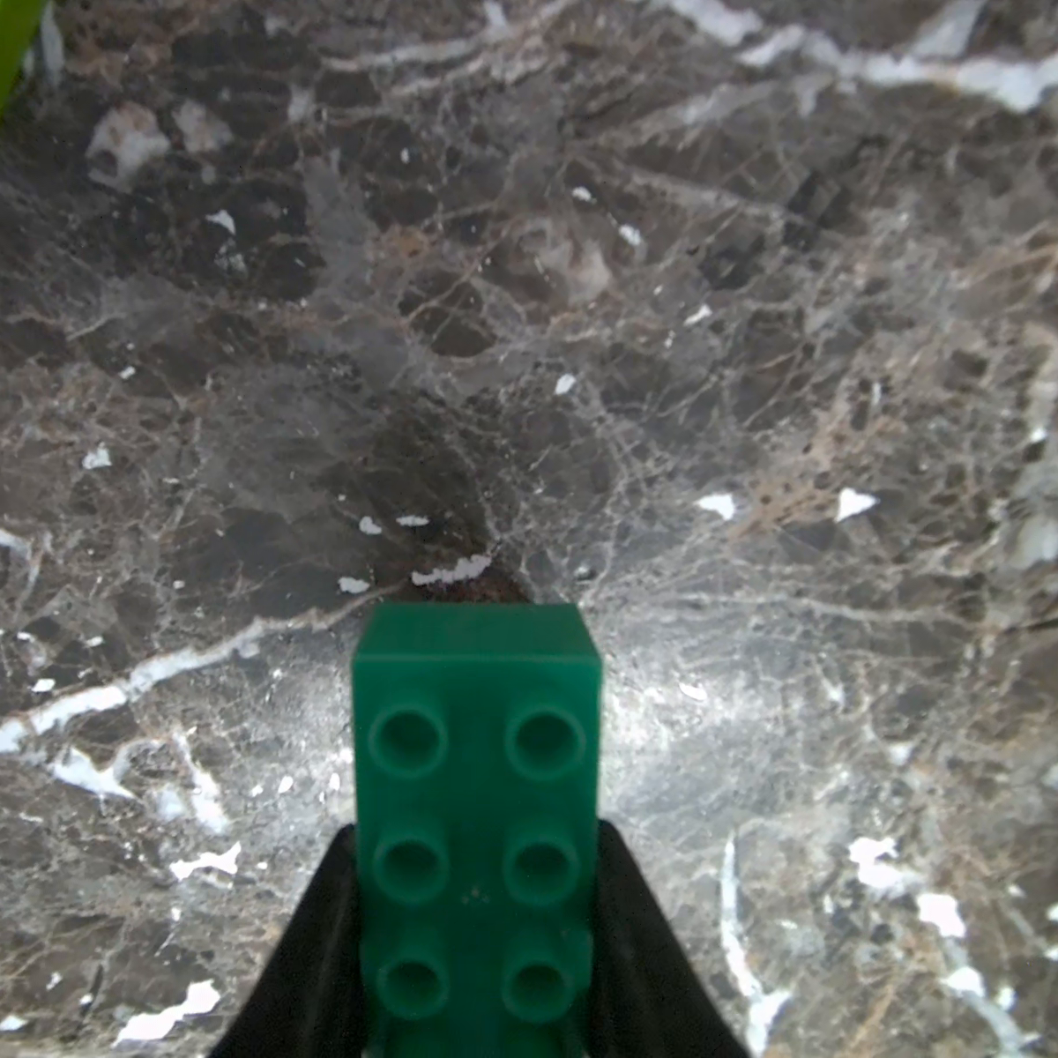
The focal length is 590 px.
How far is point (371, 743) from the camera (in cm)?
7.2
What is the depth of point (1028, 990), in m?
0.147
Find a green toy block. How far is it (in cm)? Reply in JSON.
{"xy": [473, 681], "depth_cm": 7.3}
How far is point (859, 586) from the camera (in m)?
0.129
